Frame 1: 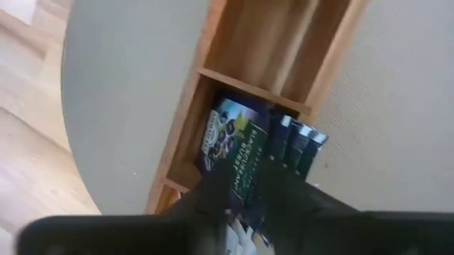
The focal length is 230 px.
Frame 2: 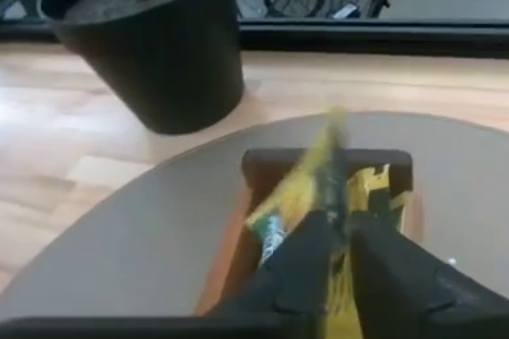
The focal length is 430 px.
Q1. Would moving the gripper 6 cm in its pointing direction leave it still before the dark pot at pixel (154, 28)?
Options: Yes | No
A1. Yes

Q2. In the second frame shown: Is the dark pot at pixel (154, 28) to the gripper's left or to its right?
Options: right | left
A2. left

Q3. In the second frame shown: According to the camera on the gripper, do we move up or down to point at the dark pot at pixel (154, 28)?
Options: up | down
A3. up

